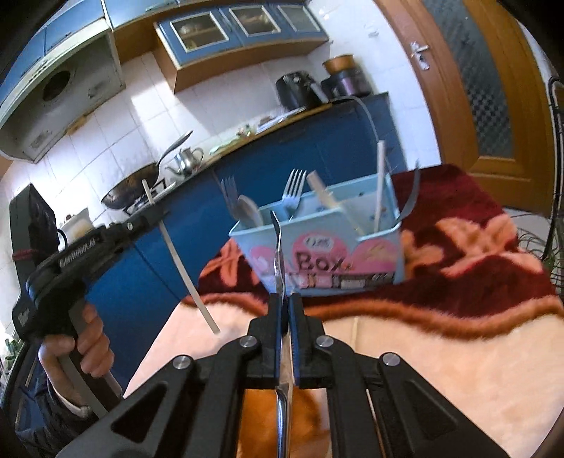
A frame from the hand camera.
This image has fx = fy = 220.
How much extra depth does point (180, 187) have over point (360, 277)? I need it in cm. Tell me briefly.
Answer:
43.7 centimetres, approximately.
What's the distance to point (154, 82) from the camera position? I need it in cm. Tell me briefly.
Answer:
83.2 centimetres from the camera.
Which object, point (164, 100) or point (320, 337), has more distance to the camera? Tell me briefly.
Answer:
The farther one is point (164, 100).
